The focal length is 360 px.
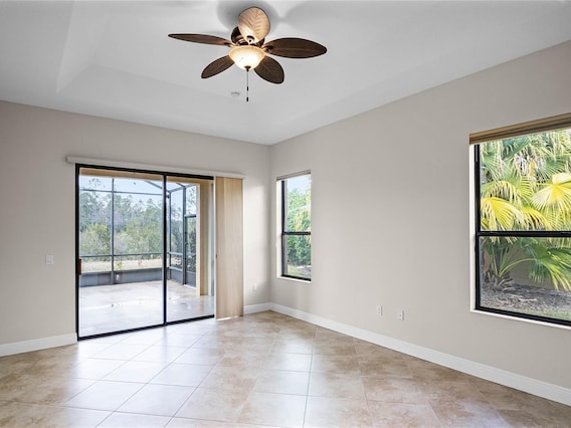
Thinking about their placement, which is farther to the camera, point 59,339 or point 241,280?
point 241,280

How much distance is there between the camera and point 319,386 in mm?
3202

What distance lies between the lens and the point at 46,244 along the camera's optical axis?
4.23 metres

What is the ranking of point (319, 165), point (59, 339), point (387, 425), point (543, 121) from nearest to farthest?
point (387, 425) → point (543, 121) → point (59, 339) → point (319, 165)

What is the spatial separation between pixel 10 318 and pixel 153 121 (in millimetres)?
2859

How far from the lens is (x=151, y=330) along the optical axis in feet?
16.1

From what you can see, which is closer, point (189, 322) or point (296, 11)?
point (296, 11)

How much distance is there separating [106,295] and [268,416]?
3.17 metres

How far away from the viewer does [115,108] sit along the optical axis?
4.35m

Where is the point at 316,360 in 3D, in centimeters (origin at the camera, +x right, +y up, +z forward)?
(32, -154, 383)

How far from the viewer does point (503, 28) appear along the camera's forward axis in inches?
112

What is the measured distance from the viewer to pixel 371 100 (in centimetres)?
423

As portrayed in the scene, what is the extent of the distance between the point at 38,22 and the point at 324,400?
3676 millimetres

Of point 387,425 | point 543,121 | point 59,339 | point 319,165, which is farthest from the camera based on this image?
point 319,165

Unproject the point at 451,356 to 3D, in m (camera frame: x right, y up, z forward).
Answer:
(1.65, -1.41, 3.62)

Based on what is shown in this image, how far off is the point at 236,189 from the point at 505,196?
3735mm

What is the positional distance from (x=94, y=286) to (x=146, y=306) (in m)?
0.79

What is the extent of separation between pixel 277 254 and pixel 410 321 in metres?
2.59

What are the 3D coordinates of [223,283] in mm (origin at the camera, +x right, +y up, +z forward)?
(-961, -1085, 5624)

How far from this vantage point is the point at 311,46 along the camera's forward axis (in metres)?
2.80

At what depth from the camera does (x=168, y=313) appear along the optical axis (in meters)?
5.29

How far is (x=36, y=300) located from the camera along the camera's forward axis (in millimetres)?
4140
